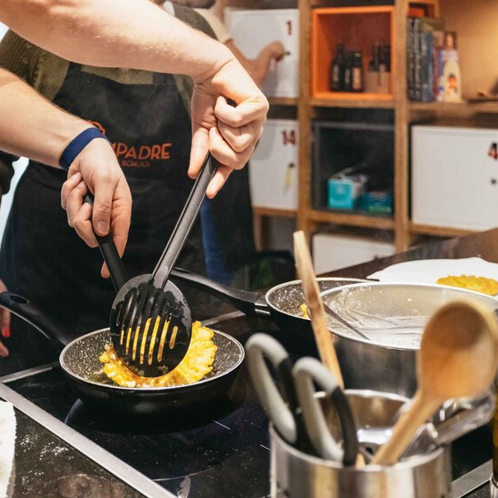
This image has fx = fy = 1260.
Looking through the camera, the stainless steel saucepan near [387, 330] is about 1.516 meters away.
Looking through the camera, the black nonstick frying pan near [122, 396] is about 1.371 meters away.
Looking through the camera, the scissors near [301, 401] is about 1.019 meters away.
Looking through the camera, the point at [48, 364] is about 1.620 meters away.
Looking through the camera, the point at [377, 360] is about 1.323 meters away.
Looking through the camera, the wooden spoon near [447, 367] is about 1.025 meters away.
